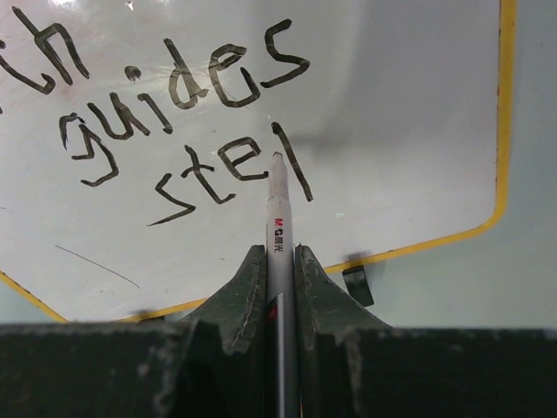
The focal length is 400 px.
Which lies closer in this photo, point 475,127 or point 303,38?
point 303,38

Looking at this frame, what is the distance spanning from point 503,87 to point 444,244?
4.61 inches

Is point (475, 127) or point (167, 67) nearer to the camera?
point (167, 67)

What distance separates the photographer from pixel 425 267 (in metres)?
0.26

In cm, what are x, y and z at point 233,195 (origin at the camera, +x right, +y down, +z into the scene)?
(-2.3, -0.7, 20.5)

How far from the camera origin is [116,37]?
0.494ft

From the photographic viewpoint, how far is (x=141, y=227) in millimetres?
218

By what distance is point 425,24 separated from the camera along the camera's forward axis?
15.0 centimetres

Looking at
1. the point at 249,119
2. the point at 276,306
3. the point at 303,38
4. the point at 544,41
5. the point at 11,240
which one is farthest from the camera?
the point at 544,41

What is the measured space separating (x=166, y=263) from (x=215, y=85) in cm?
12.0

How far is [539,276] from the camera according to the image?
0.791 feet

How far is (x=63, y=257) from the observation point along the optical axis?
23.2cm

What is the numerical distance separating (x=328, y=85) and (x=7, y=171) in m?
0.16

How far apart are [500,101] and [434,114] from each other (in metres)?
0.03

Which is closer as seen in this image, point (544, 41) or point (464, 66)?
point (464, 66)

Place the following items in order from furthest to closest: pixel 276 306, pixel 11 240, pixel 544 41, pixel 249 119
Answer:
1. pixel 544 41
2. pixel 11 240
3. pixel 249 119
4. pixel 276 306

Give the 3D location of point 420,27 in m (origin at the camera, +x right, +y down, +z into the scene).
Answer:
(0.055, -0.071, 0.151)

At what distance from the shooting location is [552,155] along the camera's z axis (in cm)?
24.6

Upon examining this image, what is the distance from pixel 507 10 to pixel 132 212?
0.19m

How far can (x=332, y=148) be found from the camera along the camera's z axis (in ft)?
0.61

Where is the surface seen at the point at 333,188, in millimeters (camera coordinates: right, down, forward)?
(28, -11, 204)

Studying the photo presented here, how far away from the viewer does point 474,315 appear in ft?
0.81

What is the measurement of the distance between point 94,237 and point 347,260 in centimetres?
14.8
